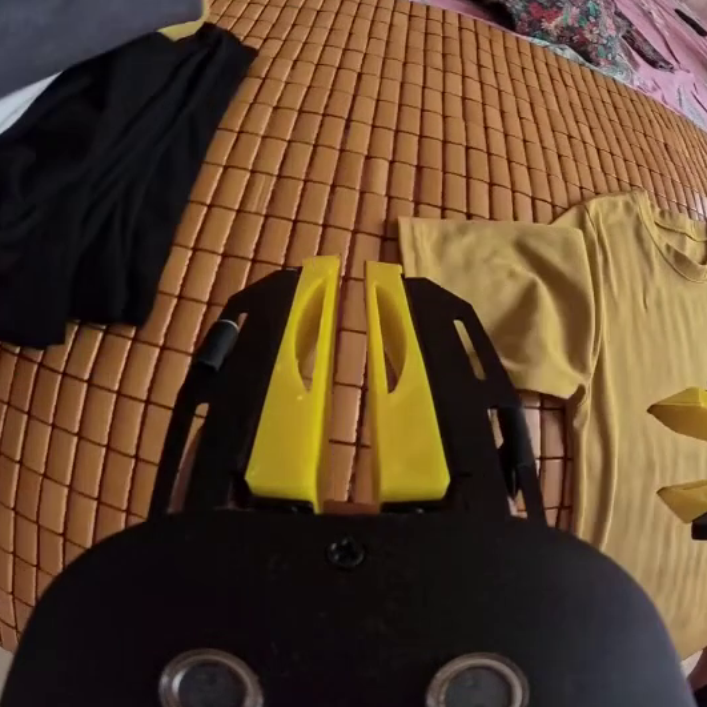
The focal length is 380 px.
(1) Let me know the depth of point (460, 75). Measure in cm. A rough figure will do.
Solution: Its depth is about 35 centimeters.
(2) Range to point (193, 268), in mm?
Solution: 272 millimeters or so.
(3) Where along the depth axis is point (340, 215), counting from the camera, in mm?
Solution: Depth: 293 millimeters.
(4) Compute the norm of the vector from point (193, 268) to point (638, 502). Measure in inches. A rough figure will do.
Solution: That's roughly 18 inches.
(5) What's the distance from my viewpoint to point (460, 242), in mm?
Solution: 303 millimeters, roughly.
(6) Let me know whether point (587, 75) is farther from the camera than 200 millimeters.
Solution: yep
